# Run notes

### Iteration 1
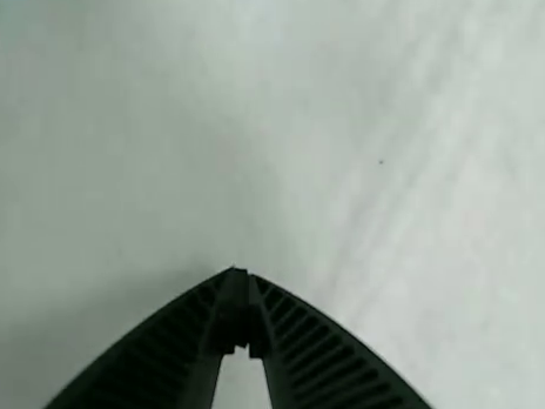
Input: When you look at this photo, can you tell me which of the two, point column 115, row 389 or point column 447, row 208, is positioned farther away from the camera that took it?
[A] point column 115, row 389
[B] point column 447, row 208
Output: [B] point column 447, row 208
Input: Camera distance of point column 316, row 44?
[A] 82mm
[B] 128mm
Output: [B] 128mm

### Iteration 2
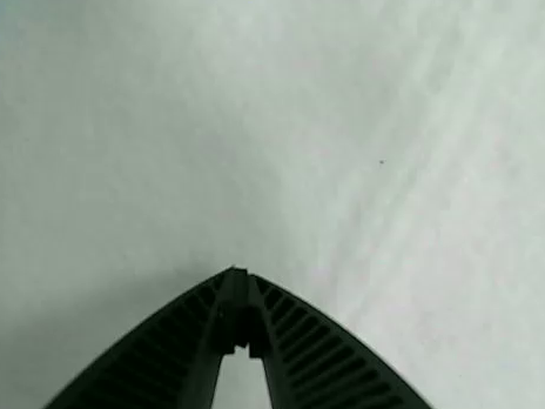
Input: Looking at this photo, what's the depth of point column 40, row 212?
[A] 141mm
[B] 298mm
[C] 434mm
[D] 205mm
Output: [A] 141mm
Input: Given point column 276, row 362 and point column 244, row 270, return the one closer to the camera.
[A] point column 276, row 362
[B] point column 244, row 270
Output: [A] point column 276, row 362

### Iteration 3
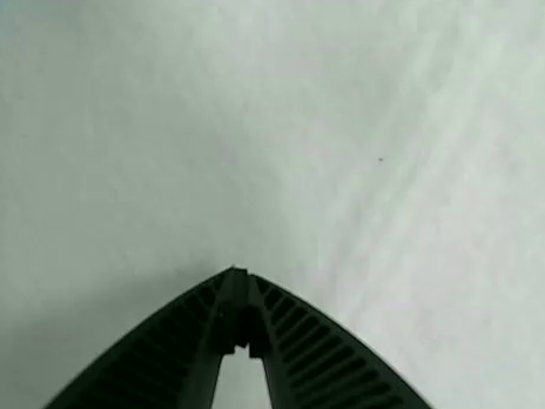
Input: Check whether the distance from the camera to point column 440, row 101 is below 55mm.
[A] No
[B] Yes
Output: [A] No
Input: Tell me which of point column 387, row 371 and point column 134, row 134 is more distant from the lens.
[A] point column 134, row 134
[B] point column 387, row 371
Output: [A] point column 134, row 134
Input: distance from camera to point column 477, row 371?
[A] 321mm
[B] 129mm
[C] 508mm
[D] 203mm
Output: [B] 129mm
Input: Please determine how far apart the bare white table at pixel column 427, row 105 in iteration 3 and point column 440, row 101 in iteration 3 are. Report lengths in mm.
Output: 3mm.
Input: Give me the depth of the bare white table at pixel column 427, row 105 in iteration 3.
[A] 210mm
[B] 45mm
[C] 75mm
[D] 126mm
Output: [D] 126mm

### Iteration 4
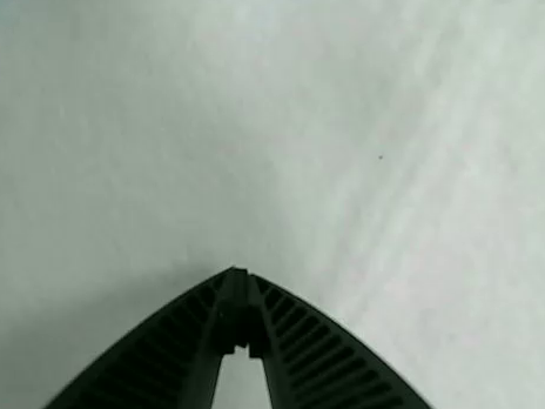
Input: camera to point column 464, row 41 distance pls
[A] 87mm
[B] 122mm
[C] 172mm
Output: [B] 122mm
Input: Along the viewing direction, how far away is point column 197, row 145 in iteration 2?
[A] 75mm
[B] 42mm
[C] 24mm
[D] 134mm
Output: [D] 134mm
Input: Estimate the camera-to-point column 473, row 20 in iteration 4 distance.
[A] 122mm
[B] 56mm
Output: [A] 122mm
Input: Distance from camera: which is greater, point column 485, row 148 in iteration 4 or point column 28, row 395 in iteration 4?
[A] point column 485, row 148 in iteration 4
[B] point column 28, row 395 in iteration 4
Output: [B] point column 28, row 395 in iteration 4
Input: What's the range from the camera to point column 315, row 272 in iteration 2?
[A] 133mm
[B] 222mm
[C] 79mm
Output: [A] 133mm
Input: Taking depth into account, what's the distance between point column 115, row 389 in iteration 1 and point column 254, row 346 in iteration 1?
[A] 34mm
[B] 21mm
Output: [A] 34mm
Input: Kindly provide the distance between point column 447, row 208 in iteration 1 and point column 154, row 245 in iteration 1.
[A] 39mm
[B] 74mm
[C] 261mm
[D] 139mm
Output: [B] 74mm
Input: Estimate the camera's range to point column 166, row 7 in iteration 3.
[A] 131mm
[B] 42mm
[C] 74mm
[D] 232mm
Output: [A] 131mm
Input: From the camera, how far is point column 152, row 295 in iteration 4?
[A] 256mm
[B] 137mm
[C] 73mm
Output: [B] 137mm
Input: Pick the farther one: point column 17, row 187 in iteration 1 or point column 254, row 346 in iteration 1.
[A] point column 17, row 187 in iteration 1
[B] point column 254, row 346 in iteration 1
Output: [A] point column 17, row 187 in iteration 1
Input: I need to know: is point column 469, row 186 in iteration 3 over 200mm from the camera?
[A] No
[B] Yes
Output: [A] No
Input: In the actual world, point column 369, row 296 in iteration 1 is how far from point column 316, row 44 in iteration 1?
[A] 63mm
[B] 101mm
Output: [A] 63mm
